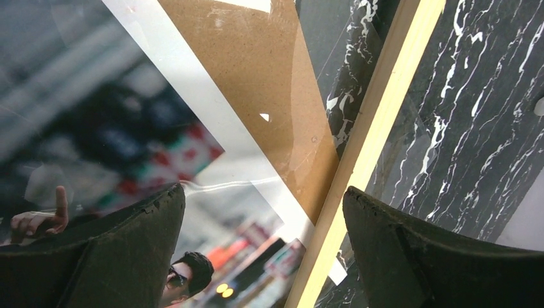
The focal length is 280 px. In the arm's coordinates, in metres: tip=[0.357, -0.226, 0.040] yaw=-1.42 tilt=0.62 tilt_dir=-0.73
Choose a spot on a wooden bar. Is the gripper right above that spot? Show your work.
Wooden bar: pixel (382, 111)
Where the gripper would land: (245, 171)
Gap right in the image ≈ 0.083 m
Gap up in the image ≈ 0.031 m
Image right, in the arm's axes = (cos(yaw), sin(yaw)) = (cos(-1.42), sin(-1.42)) = (0.150, -0.989)
Image up, in the arm's axes = (-sin(yaw), cos(yaw)) = (0.989, 0.150)
Move = gap right × image right + gap up × image up = 0.083 × (0.150, -0.989) + 0.031 × (0.989, 0.150) = (0.043, -0.077) m
Target = tip + move = (0.357, -0.226) + (0.043, -0.077) = (0.400, -0.303) m
Distance to move = √(0.043² + (-0.077)²) = 0.088 m
Lined up (within 0.02 m)? 0.088 ≥ 0.02, so no
